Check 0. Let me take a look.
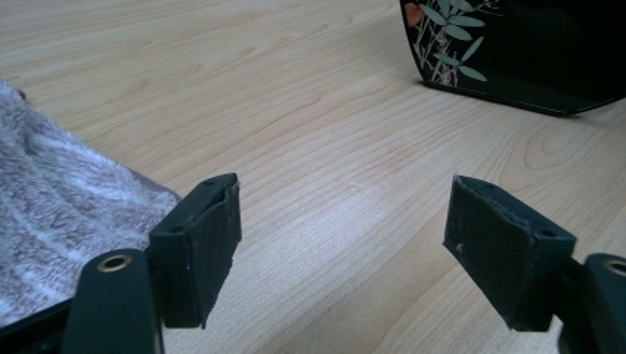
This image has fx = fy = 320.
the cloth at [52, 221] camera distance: 12 cm
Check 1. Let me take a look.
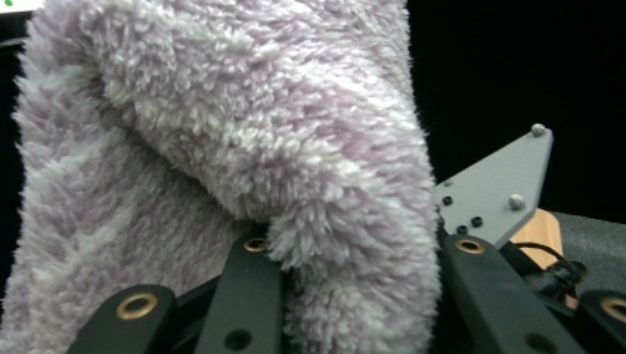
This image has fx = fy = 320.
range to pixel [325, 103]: 6 cm
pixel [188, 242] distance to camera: 9 cm
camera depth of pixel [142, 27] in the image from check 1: 7 cm
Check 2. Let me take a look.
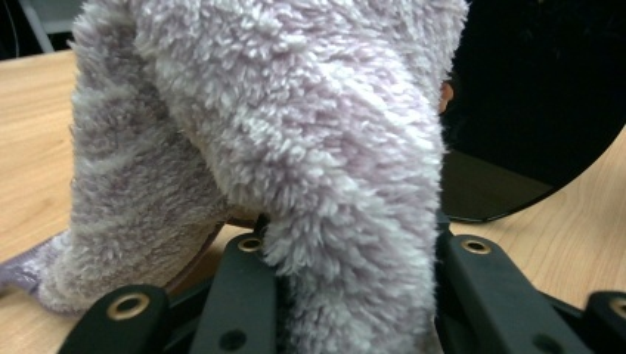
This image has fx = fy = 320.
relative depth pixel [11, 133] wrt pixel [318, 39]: 18 cm
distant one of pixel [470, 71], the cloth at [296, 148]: pixel [470, 71]
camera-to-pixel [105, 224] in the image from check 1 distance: 9 cm
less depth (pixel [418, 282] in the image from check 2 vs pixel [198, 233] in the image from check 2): pixel [418, 282] in the image from check 2
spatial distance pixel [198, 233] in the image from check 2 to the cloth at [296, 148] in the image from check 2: 6 cm
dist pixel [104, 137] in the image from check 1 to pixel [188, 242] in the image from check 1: 4 cm
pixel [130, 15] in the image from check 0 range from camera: 32 cm
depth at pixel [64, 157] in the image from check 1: 8 cm
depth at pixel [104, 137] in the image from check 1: 8 cm
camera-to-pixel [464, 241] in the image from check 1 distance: 8 cm
